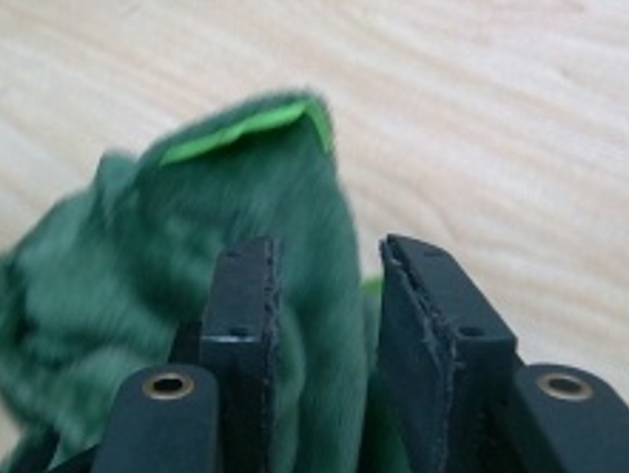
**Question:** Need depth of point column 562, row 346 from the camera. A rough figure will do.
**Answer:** 0.20 meters.

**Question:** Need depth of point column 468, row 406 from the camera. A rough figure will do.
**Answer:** 0.07 meters.

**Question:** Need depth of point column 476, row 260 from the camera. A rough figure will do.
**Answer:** 0.23 meters.

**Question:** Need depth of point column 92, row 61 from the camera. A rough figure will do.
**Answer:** 0.37 meters.

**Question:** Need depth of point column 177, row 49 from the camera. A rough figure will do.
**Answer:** 0.36 meters.

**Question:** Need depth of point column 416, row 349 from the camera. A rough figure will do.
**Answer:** 0.08 meters.

